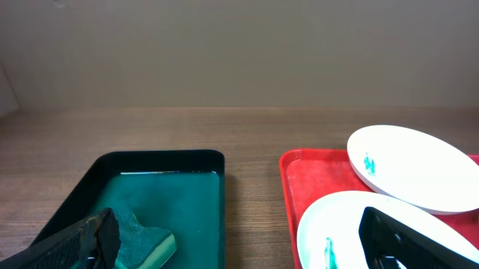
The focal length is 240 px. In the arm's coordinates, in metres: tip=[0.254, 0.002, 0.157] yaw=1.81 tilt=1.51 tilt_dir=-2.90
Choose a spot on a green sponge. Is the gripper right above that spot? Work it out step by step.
Green sponge: pixel (148, 243)
Spot straight below the gripper: below the image
Offset right in the image ≈ -0.091 m
Offset up in the image ≈ 0.093 m
Image right, in the arm's axes = (cos(yaw), sin(yaw)) = (cos(1.81), sin(1.81)) = (-0.237, 0.972)
Image up, in the arm's axes = (-sin(yaw), cos(yaw)) = (-0.972, -0.237)
Move = offset right × image right + offset up × image up = -0.091 × (-0.237, 0.972) + 0.093 × (-0.972, -0.237) = (-0.069, -0.110) m
Goal = tip + move = (0.254, 0.002) + (-0.069, -0.110) = (0.185, -0.108) m
Distance to move = √((-0.069)² + (-0.110)²) = 0.130 m
Lined up (within 0.02 m)? 0.130 ≥ 0.02, so no
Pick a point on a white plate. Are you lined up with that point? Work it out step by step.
White plate: pixel (330, 221)
Spot straight below the gripper: below the image
Offset right in the image ≈ 0.115 m
Offset up in the image ≈ 0.143 m
Image right, in the arm's axes = (cos(yaw), sin(yaw)) = (cos(1.81), sin(1.81)) = (-0.237, 0.972)
Image up, in the arm's axes = (-sin(yaw), cos(yaw)) = (-0.972, -0.237)
Move = offset right × image right + offset up × image up = 0.115 × (-0.237, 0.972) + 0.143 × (-0.972, -0.237) = (-0.166, 0.078) m
Goal = tip + move = (0.254, 0.002) + (-0.166, 0.078) = (0.088, 0.080) m
Distance to move = √((-0.166)² + 0.078²) = 0.183 m
Lined up (within 0.02 m)? 0.183 ≥ 0.02, so no
